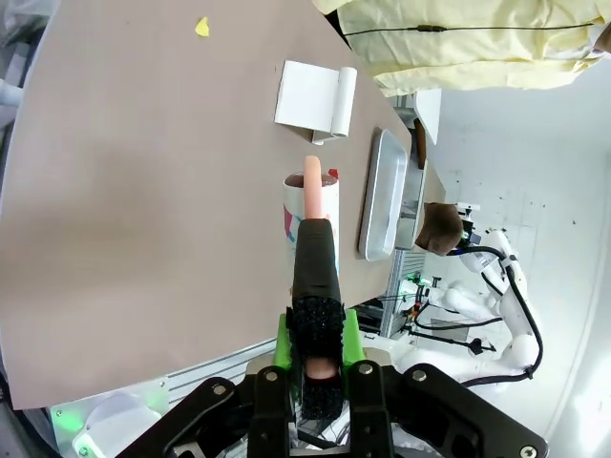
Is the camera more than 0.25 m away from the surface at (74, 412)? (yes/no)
yes
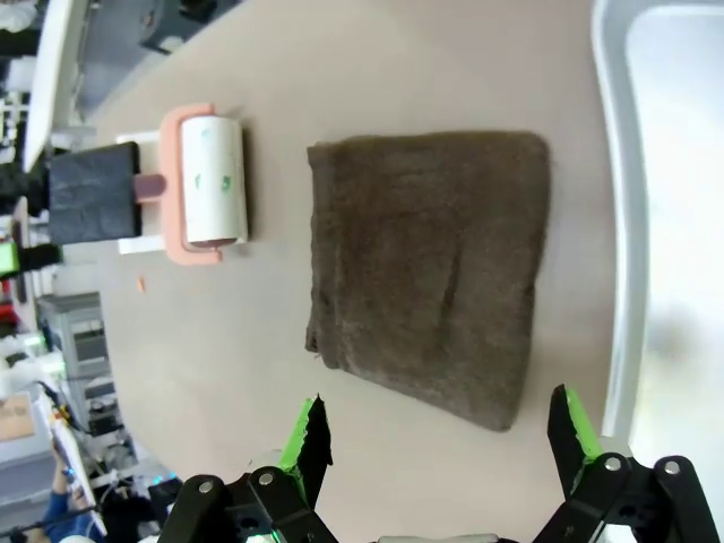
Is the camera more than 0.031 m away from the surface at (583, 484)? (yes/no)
yes
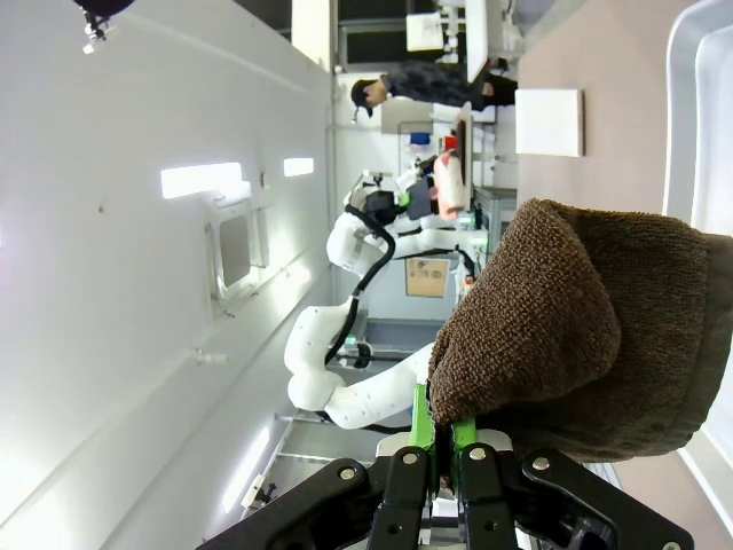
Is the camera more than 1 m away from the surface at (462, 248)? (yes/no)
yes
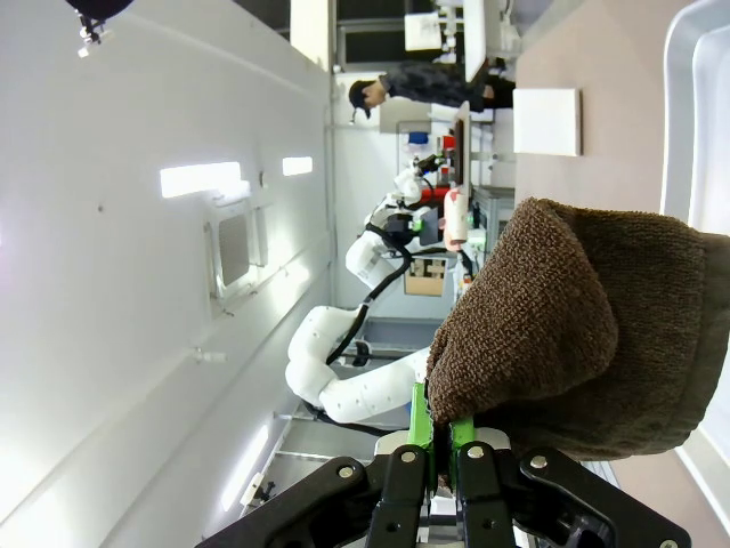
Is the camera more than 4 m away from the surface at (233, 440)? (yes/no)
no
